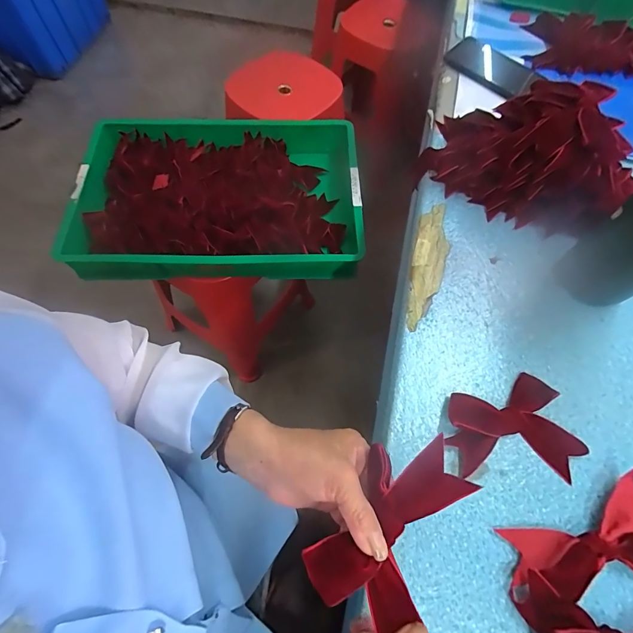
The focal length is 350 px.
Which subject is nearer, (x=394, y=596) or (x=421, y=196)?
(x=394, y=596)

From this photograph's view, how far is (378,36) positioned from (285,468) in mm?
1468

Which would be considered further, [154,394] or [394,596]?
[154,394]

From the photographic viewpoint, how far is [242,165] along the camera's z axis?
0.759 metres

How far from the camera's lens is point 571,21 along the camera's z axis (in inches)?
25.06

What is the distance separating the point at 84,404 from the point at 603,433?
1.511 feet

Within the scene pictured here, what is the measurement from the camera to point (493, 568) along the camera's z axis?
308 millimetres

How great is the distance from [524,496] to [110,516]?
13.65 inches

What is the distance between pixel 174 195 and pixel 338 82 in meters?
0.630

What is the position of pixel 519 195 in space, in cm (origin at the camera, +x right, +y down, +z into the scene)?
(26.1, -15.6, 45.5)

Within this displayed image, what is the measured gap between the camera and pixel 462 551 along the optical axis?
1.024 ft

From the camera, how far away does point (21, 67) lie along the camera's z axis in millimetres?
1593

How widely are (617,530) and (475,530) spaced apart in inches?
4.77

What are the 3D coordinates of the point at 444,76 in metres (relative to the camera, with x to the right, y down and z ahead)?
(0.215, -0.402, 0.593)

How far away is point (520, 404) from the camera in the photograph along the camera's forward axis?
14.11 inches

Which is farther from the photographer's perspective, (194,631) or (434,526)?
(434,526)

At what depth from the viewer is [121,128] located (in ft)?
2.572

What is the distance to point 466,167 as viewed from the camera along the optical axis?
1.524ft

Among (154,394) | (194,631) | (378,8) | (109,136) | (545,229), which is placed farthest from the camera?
(378,8)

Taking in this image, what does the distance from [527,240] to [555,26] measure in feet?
1.606

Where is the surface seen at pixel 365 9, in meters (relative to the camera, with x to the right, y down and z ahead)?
(0.159, -0.987, 1.136)

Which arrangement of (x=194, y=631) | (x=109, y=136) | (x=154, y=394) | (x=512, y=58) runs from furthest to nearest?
(x=109, y=136) → (x=512, y=58) → (x=154, y=394) → (x=194, y=631)

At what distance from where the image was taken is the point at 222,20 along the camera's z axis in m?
2.017
